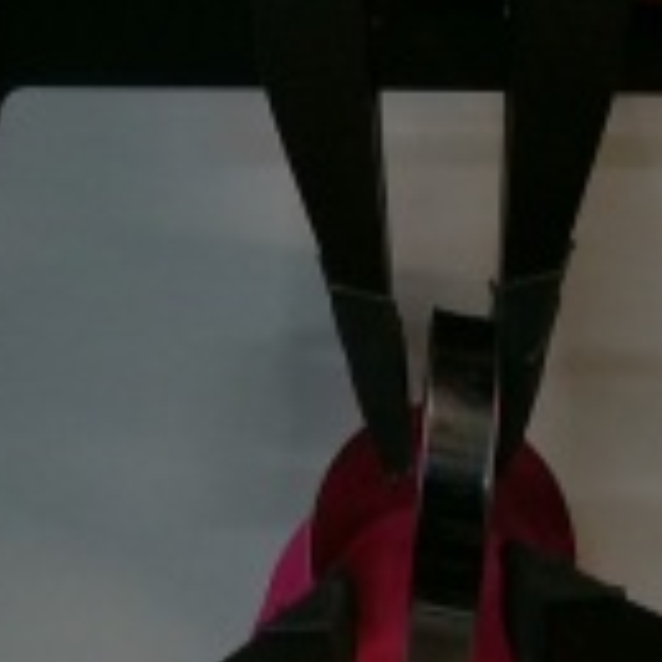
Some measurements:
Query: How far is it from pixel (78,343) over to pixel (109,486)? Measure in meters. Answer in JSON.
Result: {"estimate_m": 0.042}
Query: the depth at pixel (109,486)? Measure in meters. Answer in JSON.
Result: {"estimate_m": 0.223}
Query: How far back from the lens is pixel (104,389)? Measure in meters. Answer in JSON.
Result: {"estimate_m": 0.240}
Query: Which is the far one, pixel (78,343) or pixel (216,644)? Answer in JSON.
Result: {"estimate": "pixel (78,343)"}
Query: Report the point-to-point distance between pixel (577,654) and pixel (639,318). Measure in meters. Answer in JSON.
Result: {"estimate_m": 0.165}
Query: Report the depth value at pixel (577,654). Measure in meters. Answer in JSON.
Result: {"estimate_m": 0.099}
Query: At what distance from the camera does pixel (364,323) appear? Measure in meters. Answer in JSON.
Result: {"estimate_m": 0.161}
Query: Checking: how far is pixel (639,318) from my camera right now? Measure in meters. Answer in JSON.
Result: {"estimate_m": 0.246}
